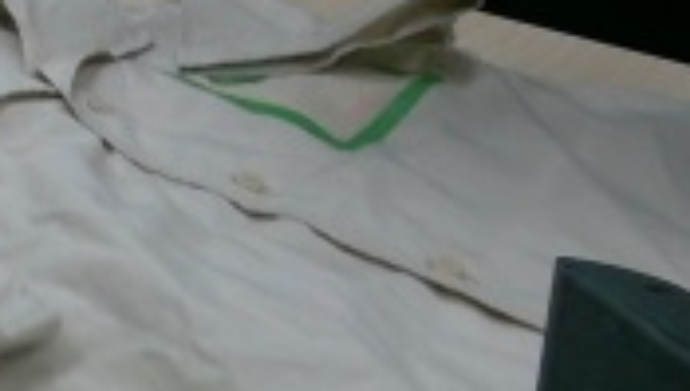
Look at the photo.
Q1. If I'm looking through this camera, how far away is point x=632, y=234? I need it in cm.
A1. Approximately 33.3 centimetres

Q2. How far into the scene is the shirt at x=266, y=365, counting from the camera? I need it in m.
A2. Approximately 0.236 metres

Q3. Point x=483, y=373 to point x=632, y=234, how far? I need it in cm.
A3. Approximately 10.9 centimetres

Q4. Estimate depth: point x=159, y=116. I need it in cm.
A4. Approximately 36.2 centimetres

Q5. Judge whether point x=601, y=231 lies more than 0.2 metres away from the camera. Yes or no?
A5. Yes

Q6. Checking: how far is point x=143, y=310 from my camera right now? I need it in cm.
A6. Approximately 24.6 centimetres

